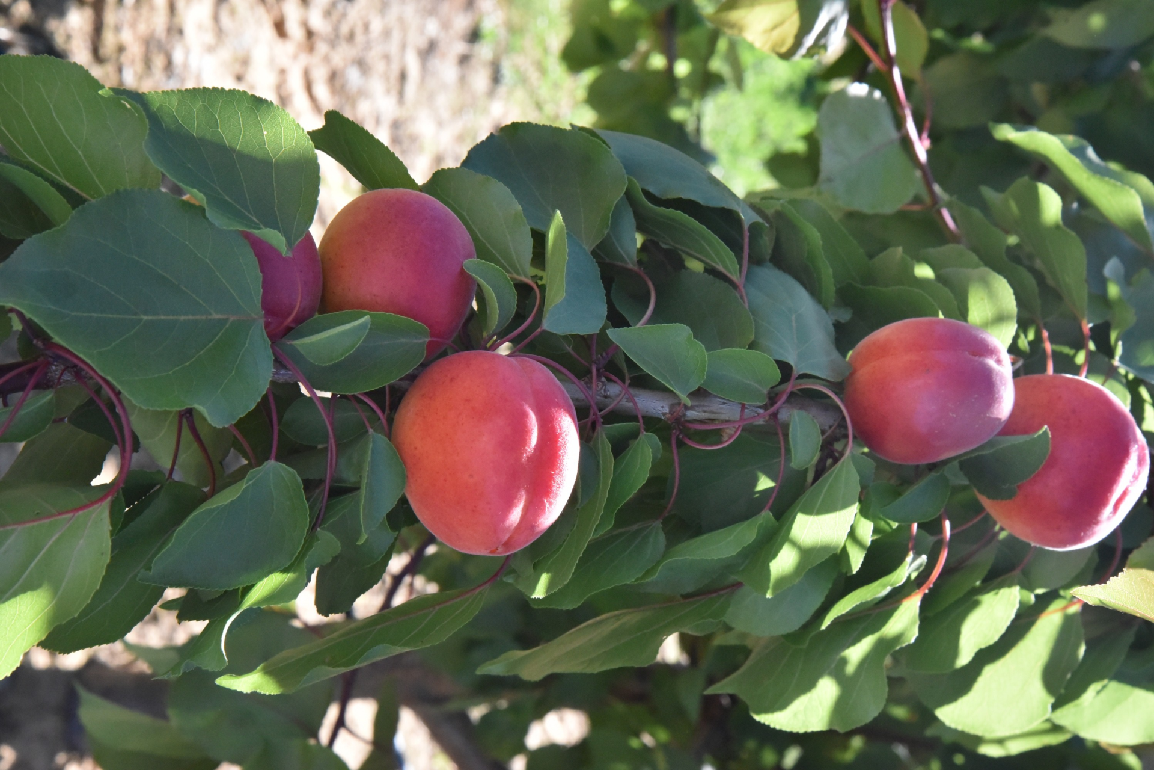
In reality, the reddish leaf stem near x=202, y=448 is 0.2 centimeters wide.
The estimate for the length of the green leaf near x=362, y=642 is 7.8 centimeters.
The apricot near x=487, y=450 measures 5.4 centimeters across.
